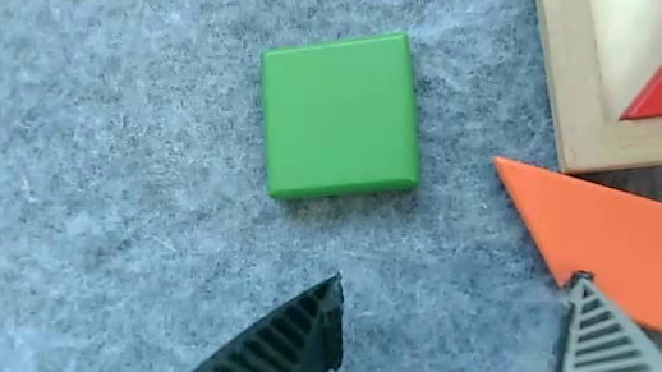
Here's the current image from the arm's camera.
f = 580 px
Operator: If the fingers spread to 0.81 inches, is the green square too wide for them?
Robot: yes
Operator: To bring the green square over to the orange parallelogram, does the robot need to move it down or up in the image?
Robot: down
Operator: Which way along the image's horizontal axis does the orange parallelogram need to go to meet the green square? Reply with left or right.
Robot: left
